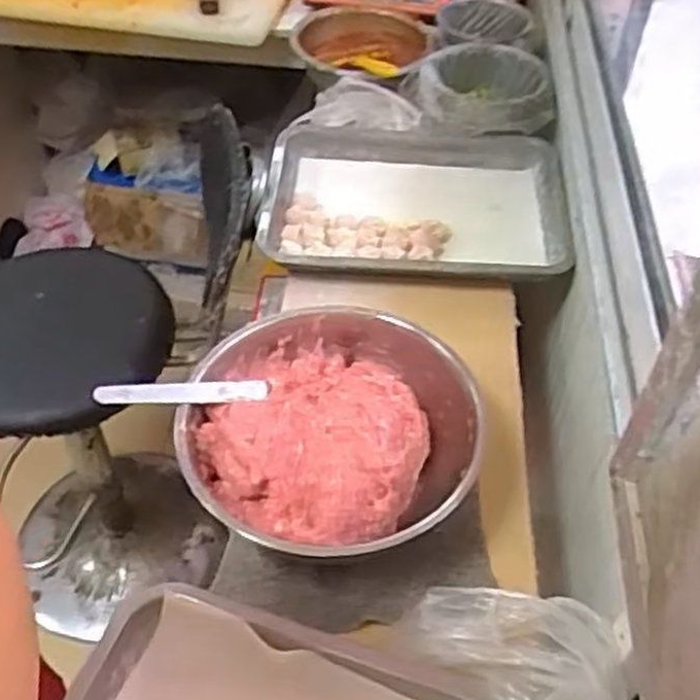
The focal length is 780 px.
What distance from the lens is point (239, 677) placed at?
1.820ft

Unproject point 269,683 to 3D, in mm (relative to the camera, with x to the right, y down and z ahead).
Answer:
(-56, 232, 554)

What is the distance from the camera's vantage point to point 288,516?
599 mm

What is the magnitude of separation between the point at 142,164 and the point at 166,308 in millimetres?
642

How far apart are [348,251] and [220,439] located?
29.9cm

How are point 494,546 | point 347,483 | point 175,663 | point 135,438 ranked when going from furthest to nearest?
1. point 135,438
2. point 494,546
3. point 347,483
4. point 175,663

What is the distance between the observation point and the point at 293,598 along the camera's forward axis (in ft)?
2.060

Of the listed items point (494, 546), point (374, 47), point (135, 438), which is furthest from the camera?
point (135, 438)

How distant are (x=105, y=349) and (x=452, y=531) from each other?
566mm

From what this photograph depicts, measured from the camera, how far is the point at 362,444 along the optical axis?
2.049 feet

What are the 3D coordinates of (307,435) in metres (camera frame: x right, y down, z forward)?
(-0.035, 0.070, 0.646)

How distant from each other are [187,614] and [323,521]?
115mm

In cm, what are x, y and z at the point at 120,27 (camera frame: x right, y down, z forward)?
(-34.0, -47.9, 116.6)

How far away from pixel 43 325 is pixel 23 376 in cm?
7.3

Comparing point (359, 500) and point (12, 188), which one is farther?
point (12, 188)

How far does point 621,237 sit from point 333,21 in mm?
736

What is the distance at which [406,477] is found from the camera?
0.623 metres

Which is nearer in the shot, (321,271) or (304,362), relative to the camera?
(304,362)

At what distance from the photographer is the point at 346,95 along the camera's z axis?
1.013 meters

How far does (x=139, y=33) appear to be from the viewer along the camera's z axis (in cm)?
117.2

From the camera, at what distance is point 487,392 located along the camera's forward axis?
754mm

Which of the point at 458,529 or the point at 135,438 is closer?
the point at 458,529

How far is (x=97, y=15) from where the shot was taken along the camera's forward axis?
116.2 cm
